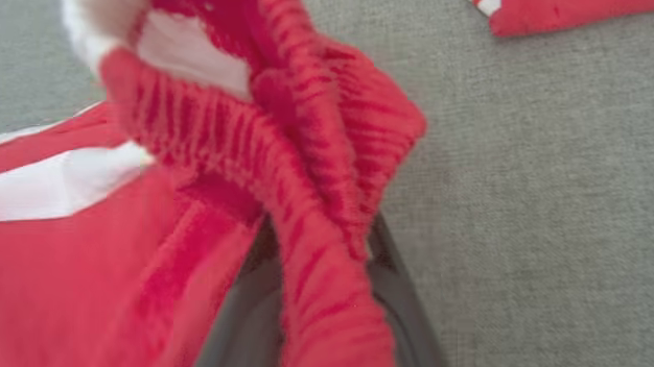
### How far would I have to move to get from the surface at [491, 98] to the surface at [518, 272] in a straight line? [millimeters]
They're about 58 mm apart.

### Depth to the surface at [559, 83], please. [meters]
0.164 m.

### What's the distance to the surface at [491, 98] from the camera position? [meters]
Estimated at 0.169 m.

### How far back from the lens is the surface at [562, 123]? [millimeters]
It's 159 mm away.

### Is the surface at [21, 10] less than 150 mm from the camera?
No.

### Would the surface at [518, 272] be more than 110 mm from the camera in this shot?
Yes.

